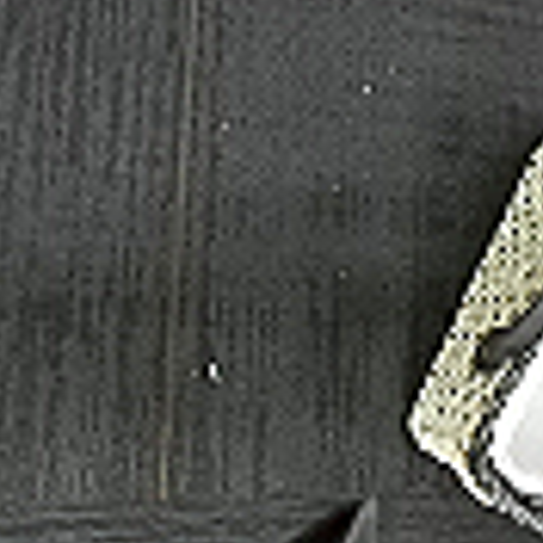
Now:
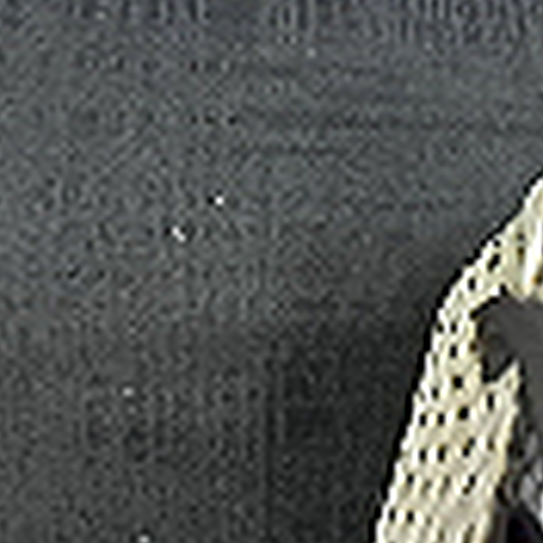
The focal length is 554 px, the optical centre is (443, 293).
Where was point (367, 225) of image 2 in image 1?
[489, 97]
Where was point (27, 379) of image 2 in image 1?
[279, 171]
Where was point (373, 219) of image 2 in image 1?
[494, 93]
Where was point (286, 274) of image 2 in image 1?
[433, 126]
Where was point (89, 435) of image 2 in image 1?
[314, 210]
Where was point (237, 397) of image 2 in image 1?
[398, 201]
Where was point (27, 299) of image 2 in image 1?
[277, 120]
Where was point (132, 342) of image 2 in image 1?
[338, 157]
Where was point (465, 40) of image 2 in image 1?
out of view
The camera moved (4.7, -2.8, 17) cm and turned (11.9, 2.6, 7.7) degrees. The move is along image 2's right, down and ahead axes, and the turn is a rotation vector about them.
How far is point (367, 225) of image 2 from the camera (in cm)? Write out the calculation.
Match in image 1: (489, 97)
Lens distortion: small
With the camera's turn undone = (489, 97) rotated by (-11.9, -2.6, -7.7) degrees = (444, 217)
Parallax in x = 444 − 367 = 77 px
Pixels from centre = 444 − 443 = 1 px
Depth = (focal length × move right − pixels from centre × move ahead) / parallax = (554 × 4.7 − 1 × 17) / 77 = (2603.8 − 17) / 77 = 2586.8 / 77 = 33.6 cm
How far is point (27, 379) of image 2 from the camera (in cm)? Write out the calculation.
Match in image 1: (279, 171)
Lens distortion: small
With the camera's turn undone = (279, 171) rotated by (-11.9, -2.6, -7.7) degrees = (248, 311)
Parallax in x = 248 − 27 = 221 px
Pixels from centre = 248 − 443 = -195 px
Depth = (focal length × move right − pixels from centre × move ahead) / parallax = (554 × 4.7 − (-195) × 17) / 221 = (2603.8 − (-3315)) / 221 = 5918.8 / 221 = 26.8 cm
